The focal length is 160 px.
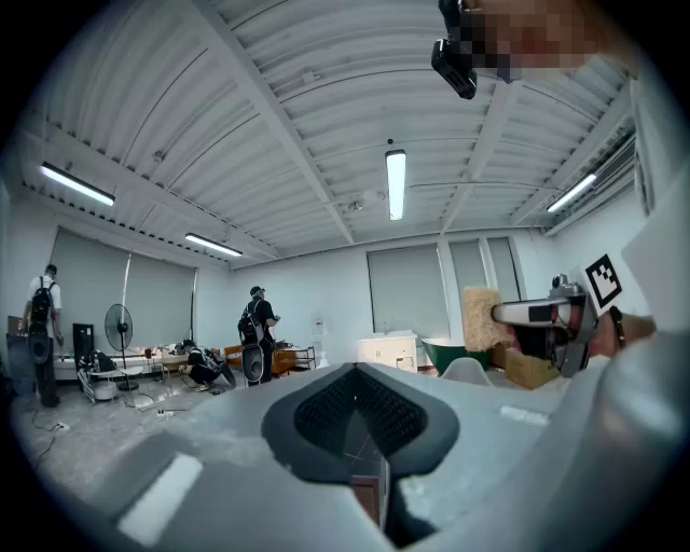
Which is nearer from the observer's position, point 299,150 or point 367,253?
point 299,150

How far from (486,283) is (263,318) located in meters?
4.001

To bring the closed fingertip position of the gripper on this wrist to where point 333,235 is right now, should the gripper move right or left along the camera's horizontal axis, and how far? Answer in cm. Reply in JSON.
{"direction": "left", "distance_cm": 31.1}

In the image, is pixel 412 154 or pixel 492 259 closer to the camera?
pixel 412 154

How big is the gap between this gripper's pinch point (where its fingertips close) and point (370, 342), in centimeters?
265.6

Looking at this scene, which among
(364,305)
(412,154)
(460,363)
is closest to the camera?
(460,363)

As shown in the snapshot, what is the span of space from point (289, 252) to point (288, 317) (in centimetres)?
143.2

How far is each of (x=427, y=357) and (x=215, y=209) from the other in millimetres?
4289

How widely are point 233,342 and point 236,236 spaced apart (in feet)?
9.419

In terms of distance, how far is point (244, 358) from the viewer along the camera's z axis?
1.714 m

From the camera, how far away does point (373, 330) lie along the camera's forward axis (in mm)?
3050

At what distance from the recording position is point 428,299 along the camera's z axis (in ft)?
9.853

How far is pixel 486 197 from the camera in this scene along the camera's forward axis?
1.974m

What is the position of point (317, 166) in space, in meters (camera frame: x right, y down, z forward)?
(-0.341, -1.246, 1.546)

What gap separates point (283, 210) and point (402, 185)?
171.4 centimetres

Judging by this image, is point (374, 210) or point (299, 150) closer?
point (299, 150)

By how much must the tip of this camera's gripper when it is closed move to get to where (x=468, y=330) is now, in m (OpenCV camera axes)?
(0.162, 0.018, 0.086)

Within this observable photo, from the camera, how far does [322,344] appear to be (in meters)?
3.142

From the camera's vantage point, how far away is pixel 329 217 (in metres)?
2.556

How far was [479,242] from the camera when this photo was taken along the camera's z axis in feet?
9.330

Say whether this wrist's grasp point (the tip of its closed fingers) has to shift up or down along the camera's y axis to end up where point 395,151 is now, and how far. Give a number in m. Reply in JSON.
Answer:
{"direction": "up", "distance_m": 1.144}

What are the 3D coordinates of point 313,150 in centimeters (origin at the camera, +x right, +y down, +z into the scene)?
(-35.1, -129.0, 133.8)

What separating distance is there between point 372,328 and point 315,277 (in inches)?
62.34

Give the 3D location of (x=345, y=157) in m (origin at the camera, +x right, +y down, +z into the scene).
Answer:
(-0.034, -1.284, 1.464)

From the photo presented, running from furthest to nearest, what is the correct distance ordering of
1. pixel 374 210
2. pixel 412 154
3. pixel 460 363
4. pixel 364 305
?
pixel 364 305, pixel 374 210, pixel 412 154, pixel 460 363

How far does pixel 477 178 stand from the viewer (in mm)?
1445

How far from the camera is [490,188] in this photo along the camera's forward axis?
1750 millimetres
